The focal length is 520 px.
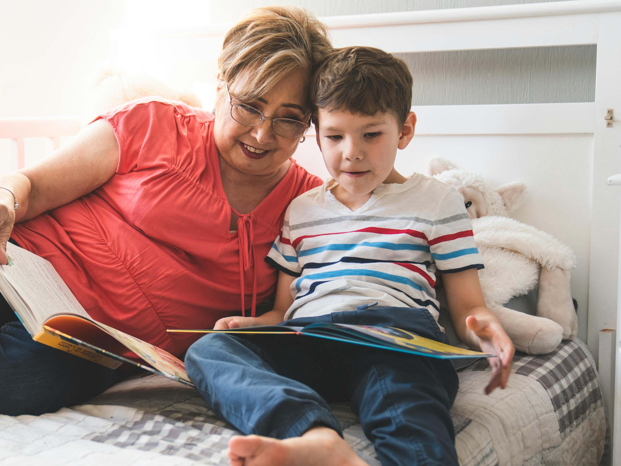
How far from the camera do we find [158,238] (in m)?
1.04

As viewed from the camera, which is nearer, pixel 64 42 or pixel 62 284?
pixel 62 284

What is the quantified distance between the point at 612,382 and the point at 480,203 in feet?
1.74

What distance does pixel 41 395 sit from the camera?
32.1 inches

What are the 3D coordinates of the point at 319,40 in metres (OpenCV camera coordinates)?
(0.02, -0.41, 1.12)

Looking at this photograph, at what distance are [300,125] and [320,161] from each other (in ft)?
1.69

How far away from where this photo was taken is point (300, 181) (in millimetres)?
1238

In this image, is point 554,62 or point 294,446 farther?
point 554,62

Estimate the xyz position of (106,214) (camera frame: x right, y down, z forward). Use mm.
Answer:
(-407, -36, 1045)

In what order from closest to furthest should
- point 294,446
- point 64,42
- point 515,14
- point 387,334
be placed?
point 294,446, point 387,334, point 515,14, point 64,42

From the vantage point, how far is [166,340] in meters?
1.05

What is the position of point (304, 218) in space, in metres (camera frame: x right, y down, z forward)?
(-0.01, -0.03, 1.09)

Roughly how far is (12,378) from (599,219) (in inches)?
50.7

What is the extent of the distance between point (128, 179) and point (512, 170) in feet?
3.09

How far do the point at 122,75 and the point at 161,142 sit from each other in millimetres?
545

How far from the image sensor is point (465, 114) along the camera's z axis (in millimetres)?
1386

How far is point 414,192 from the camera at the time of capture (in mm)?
1032

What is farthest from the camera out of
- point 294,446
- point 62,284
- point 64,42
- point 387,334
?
point 64,42

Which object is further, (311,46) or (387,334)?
(311,46)

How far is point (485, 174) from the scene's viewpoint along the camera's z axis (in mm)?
1386

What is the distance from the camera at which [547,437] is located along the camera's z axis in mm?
892

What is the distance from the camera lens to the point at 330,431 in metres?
0.61

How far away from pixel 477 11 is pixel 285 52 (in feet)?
2.02
